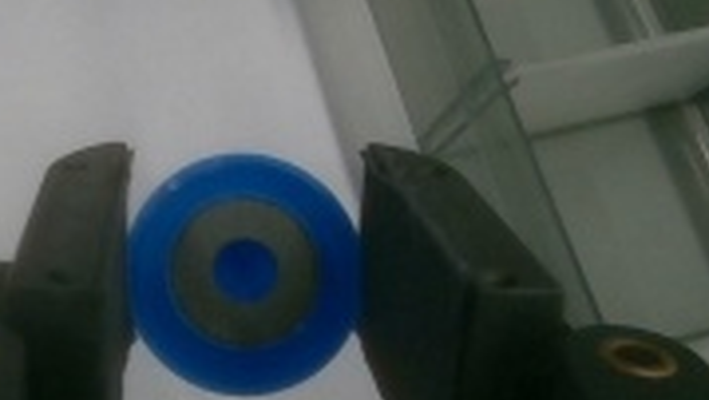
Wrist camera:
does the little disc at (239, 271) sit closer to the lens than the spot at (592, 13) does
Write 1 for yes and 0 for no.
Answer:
1
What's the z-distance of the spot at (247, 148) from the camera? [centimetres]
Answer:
17.0cm
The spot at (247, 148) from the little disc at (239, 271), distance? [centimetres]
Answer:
8.5cm
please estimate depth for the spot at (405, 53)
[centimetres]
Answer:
17.3cm
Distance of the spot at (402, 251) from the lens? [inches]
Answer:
3.4in
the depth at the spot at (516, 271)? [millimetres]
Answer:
76mm
